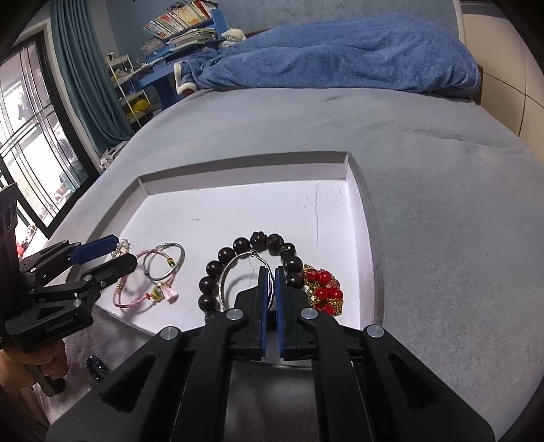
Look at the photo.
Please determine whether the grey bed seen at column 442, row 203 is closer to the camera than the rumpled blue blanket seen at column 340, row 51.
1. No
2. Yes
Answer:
2
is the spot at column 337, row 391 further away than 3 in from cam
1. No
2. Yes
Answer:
1
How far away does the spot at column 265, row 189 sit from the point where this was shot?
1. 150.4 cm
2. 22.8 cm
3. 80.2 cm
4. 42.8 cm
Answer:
2
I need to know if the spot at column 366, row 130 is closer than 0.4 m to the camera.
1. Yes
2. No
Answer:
1
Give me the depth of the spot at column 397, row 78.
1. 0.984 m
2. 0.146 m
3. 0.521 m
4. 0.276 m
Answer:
3
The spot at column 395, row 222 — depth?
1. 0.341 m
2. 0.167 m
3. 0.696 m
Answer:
2
